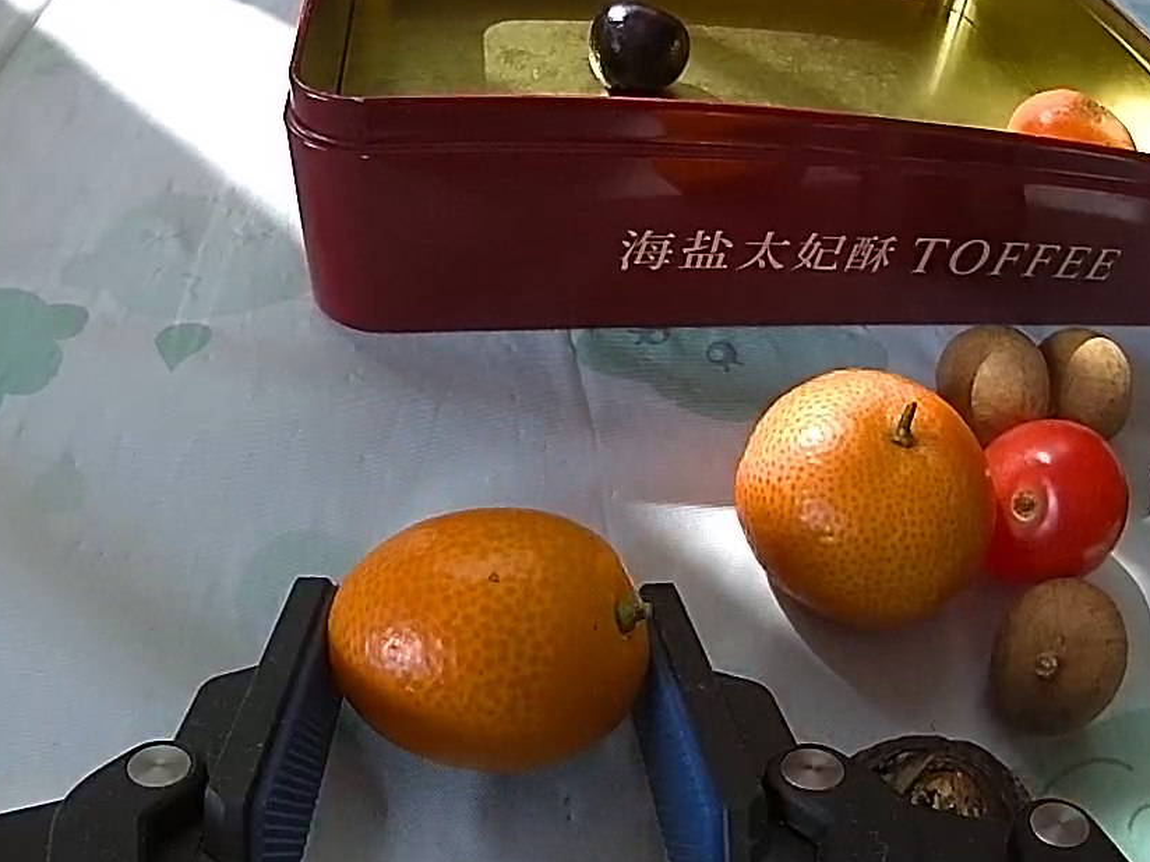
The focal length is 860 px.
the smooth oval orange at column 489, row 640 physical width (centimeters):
3.9
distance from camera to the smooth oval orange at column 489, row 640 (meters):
0.092
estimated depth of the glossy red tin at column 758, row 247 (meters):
0.153
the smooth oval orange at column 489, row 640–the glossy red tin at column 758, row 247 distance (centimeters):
9.6
